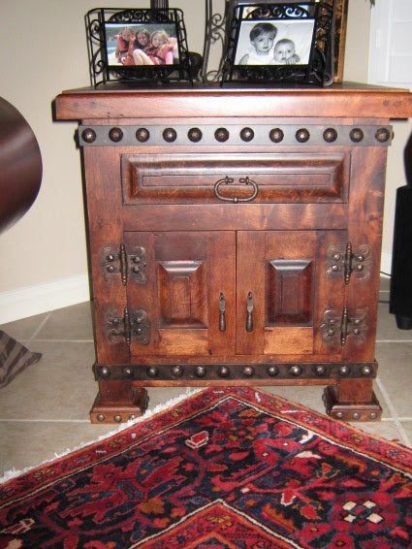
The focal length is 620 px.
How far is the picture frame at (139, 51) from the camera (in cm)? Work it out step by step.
Edges: (87, 48), (188, 48)
True span: about 24.4 cm
Span in the image = 188 - 87 = 101 px
Distance = focal length * true span / span in the image = 620 * 24.4 / 101 = 149.8 cm
